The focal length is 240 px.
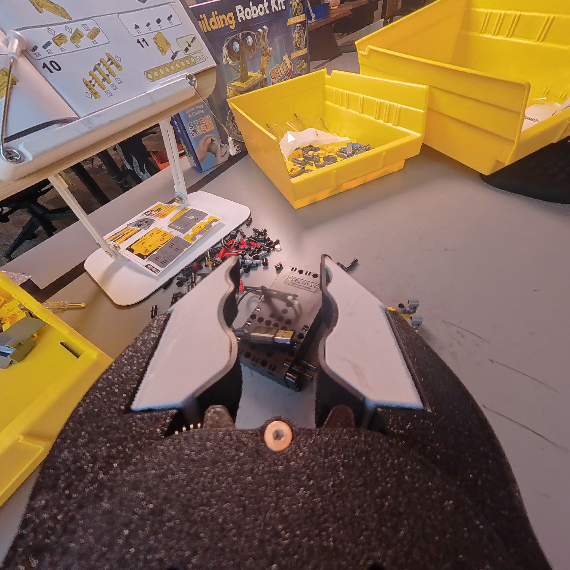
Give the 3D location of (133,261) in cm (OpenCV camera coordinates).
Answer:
(-20.7, -3.3, 32.6)

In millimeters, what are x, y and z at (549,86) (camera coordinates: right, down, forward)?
(386, -289, 349)

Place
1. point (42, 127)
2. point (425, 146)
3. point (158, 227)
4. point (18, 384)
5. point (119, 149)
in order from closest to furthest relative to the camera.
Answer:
point (42, 127) → point (18, 384) → point (158, 227) → point (425, 146) → point (119, 149)

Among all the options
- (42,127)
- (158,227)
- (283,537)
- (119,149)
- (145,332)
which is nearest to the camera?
(283,537)

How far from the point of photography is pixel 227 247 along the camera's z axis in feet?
1.044

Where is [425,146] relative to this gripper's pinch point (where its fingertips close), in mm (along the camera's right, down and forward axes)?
(241, -222, 257)

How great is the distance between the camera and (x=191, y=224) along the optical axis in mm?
362

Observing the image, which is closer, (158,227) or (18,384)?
(18,384)

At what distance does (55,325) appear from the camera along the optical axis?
6.82 inches

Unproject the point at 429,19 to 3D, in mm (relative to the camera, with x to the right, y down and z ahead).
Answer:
(232, -428, 385)

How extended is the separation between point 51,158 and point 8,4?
0.363ft

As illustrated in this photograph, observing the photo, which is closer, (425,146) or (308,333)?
(308,333)

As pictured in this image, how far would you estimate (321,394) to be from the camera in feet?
0.272

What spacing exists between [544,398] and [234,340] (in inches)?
8.51

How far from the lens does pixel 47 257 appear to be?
1.302 ft

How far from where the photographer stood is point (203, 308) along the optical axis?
94mm

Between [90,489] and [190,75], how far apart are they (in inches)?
14.18

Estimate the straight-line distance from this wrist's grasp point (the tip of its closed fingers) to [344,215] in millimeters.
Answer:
211

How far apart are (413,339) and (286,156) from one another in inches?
17.52

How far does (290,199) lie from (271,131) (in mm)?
236

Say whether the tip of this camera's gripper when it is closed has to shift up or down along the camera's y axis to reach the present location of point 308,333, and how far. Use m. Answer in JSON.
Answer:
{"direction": "down", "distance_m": 0.055}

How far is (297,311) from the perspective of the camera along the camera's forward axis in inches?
8.39

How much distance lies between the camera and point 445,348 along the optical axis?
19.4 cm

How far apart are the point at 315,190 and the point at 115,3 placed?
267mm

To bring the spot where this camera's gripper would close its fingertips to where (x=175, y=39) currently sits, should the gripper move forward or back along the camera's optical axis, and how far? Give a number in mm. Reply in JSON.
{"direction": "forward", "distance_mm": 114}

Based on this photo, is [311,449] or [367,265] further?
[367,265]

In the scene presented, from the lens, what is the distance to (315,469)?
0.047 meters
